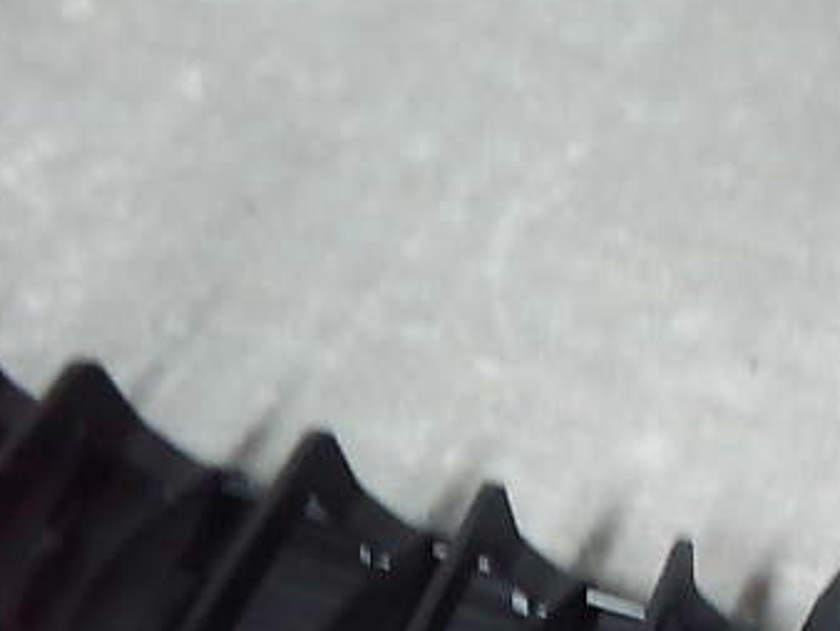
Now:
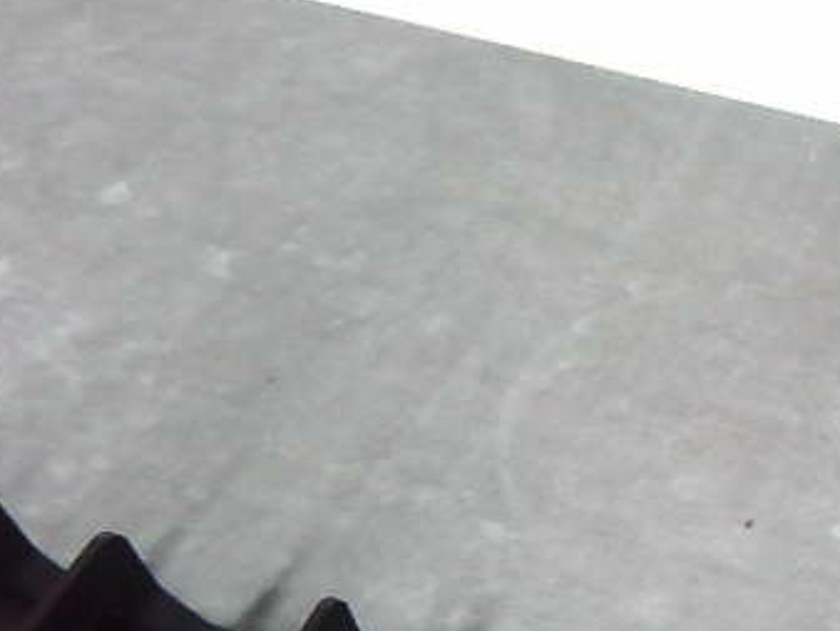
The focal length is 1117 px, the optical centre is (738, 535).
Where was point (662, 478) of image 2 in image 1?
[663, 315]
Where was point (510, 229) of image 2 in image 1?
[499, 46]
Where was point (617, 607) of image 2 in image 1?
[617, 449]
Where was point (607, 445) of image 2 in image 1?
[605, 281]
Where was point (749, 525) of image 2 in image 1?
[753, 365]
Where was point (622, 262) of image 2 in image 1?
[619, 83]
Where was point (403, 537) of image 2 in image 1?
[393, 375]
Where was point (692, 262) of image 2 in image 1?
[694, 83]
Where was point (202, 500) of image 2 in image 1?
[181, 334]
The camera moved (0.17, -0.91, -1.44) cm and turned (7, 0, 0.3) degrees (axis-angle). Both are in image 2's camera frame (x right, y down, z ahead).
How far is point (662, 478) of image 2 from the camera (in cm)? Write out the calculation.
Same point in image 1: (663, 315)
Lens distortion: small
Without the rotation = (663, 315) rotated by (-7, 0, -0.3) degrees = (663, 454)
Parallax in y = 454 - 478 = -24 px
Pixels from centre = 454 - 535 = -81 px
Depth = (focal length · move down - pixels from centre · move ahead) / parallax = (1117 · (-0.91) - (-81) · (-1.44)) / (-24) = (-1016.47 - 116.64) / (-24) = -1133.11 / (-24) = 47.2 cm
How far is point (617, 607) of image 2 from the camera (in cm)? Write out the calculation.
Same point in image 1: (617, 449)
Lens distortion: small
Without the rotation = (617, 449) rotated by (-7, 0, -0.3) degrees = (617, 586)
Parallax in y = 586 - 607 = -21 px
Pixels from centre = 586 - 535 = 51 px
Depth = (focal length · move down - pixels from centre · move ahead) / parallax = (1117 · (-0.91) - 51 · (-1.44)) / (-21) = (-1016.47 - (-73.44)) / (-21) = -943.03 / (-21) = 44.9 cm
